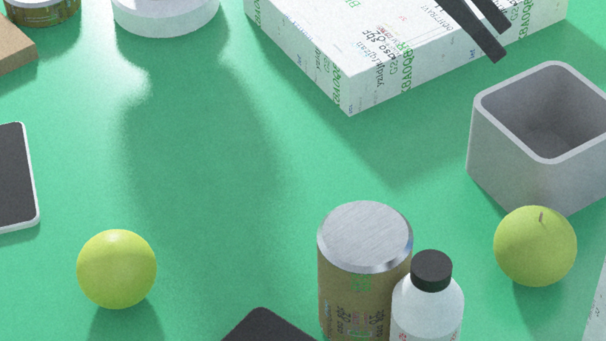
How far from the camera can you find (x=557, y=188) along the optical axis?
2.977ft

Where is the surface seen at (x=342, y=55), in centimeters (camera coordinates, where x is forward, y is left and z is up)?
(103.6, -3.9, 11.4)

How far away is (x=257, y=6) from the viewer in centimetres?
113.6

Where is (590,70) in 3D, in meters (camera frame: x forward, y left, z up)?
(1.092, -0.300, 0.104)

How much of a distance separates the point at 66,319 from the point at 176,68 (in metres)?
0.332

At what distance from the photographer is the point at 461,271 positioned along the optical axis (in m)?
0.909

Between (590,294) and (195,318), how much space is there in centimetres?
33.4

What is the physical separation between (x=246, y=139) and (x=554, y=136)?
0.988 feet

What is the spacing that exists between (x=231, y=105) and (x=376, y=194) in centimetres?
19.1

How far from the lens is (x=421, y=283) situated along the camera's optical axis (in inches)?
29.33

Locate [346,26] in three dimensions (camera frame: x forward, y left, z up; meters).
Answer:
(1.068, -0.044, 0.146)

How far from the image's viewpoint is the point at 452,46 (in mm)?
1073

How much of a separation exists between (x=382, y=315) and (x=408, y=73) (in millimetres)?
325

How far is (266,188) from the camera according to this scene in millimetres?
984

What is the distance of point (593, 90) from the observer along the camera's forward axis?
946 mm

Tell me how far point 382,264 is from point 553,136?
1.058 feet

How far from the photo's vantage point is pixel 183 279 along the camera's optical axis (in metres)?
0.910

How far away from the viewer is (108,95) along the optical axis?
1.083 metres
